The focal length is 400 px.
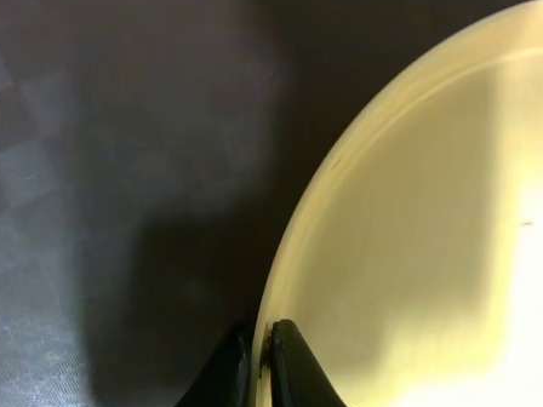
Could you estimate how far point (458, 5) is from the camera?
10.5 cm

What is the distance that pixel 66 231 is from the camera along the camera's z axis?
88 millimetres

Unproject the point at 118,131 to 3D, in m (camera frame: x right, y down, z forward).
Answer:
(-0.035, -0.017, 0.089)

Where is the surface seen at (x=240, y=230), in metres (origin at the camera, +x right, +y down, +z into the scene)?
(-0.008, 0.007, 0.097)

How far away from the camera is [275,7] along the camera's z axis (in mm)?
95

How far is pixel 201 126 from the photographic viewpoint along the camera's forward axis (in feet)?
0.306

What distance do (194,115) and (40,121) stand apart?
3.4cm

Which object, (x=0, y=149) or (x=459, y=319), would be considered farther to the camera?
(x=459, y=319)

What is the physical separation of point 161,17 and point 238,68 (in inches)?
0.82

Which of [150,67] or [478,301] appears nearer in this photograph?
[150,67]

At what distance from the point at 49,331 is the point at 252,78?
77 millimetres

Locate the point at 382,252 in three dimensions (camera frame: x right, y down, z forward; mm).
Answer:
(28, 13, 102)

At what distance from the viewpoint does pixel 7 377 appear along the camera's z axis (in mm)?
87

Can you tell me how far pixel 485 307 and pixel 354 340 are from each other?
0.128 ft

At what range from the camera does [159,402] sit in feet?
0.312

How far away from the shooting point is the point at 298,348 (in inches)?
3.03

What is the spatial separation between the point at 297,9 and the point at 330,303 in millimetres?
74

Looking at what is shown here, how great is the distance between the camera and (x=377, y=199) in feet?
0.331

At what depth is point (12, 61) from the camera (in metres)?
0.084

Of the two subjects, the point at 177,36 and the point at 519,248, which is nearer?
the point at 177,36
